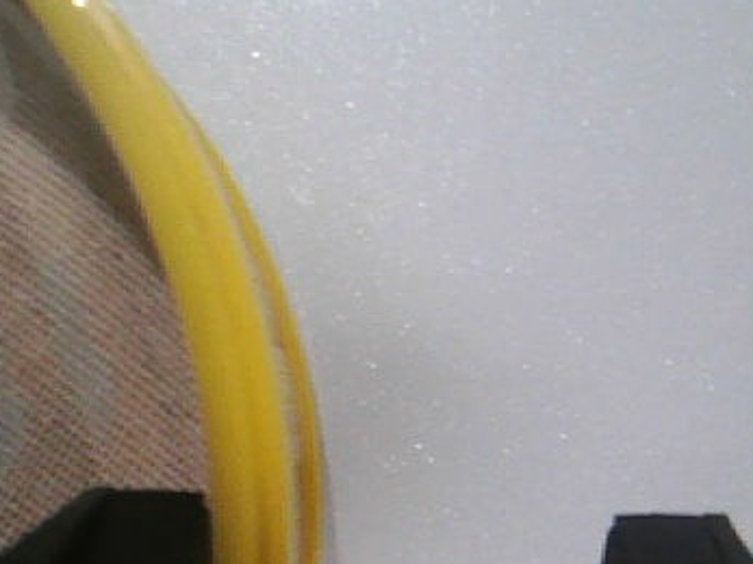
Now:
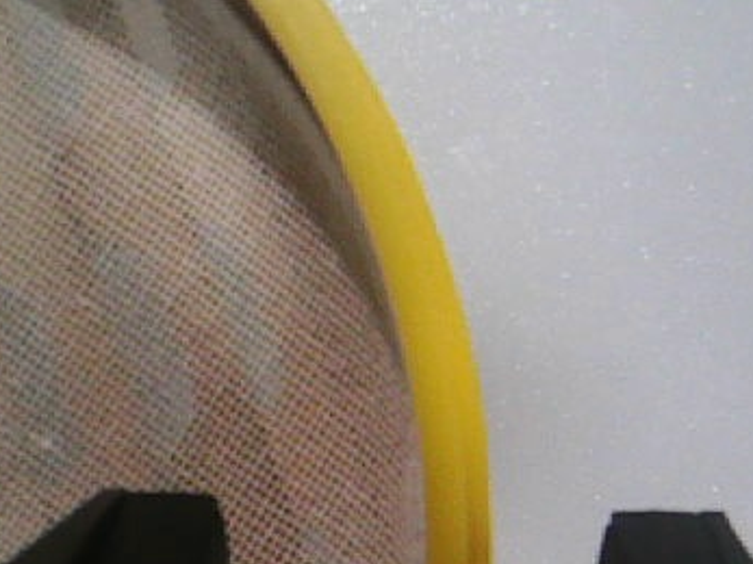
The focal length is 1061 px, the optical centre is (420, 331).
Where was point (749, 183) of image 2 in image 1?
[597, 216]
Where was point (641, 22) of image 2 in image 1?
[493, 60]
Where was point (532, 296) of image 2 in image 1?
[388, 325]
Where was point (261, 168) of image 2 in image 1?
[103, 200]
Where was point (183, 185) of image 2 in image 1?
[24, 217]
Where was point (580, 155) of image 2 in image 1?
[435, 188]
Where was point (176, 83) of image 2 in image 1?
[18, 116]
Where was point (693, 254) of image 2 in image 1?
[543, 285]
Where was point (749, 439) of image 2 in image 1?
[597, 463]
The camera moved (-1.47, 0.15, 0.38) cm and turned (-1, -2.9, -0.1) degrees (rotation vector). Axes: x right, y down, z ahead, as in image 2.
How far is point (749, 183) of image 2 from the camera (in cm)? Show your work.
Same point in image 1: (597, 216)
Lens distortion: small
Without the rotation = (597, 216) rotated by (1, 2.9, 0.1) degrees = (653, 196)
Parallax in x = 653 - 749 = -96 px
Pixels from centre = 653 - 420 = 233 px
Depth = (focal length * move right - pixels from centre * move ahead) / parallax = (1061 * (-1.47) - 233 * 0.38) / (-96) = (-1559.67 - 88.54) / (-96) = -1648.21 / (-96) = 17.2 cm
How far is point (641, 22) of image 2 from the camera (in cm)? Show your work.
Same point in image 1: (493, 60)
Lens distortion: small
Without the rotation = (493, 60) rotated by (1, 2.9, 0.1) degrees = (548, 39)
Parallax in x = 548 - 641 = -93 px
Pixels from centre = 548 - 420 = 128 px
Depth = (focal length * move right - pixels from centre * move ahead) / parallax = (1061 * (-1.47) - 128 * 0.38) / (-93) = (-1559.67 - 48.64) / (-93) = -1608.31 / (-93) = 17.3 cm
